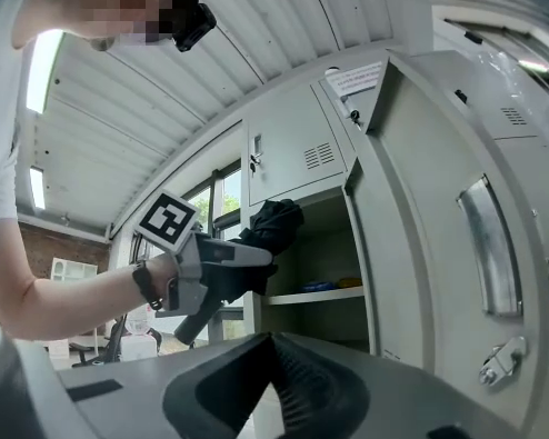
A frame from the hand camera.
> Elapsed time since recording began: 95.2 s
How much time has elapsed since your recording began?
95.2 seconds have elapsed since the recording began.
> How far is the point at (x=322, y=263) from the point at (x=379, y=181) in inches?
21.1 inches.
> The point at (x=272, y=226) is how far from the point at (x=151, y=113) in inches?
79.0 inches.
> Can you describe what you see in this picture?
A person's arm holds a gripper device with a black-and-white square tag near a dark, bunched-up item, beside a pale metal cabinet with an open door.
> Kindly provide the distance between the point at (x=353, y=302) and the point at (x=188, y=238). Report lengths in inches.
24.8 inches.
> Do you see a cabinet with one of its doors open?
Yes, a door is open.
